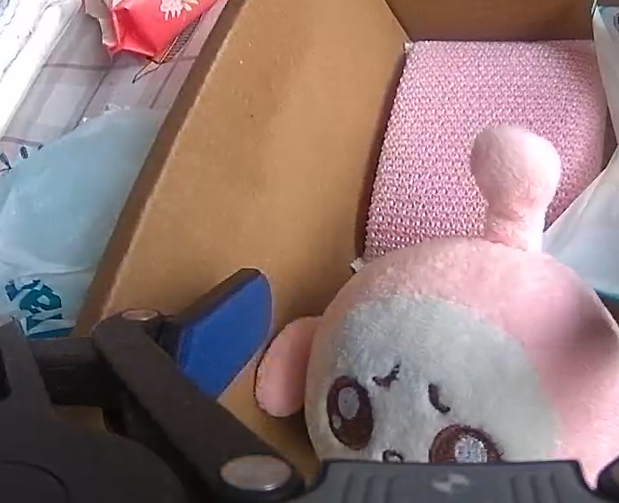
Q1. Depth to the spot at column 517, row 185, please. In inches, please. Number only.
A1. 6.4

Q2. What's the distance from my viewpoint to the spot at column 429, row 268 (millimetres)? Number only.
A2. 165

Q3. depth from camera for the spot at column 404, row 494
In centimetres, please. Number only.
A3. 6.0

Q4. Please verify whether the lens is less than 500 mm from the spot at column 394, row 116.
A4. yes

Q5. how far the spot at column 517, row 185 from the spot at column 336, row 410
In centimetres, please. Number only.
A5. 7.5

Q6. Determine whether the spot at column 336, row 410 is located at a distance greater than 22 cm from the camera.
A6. no

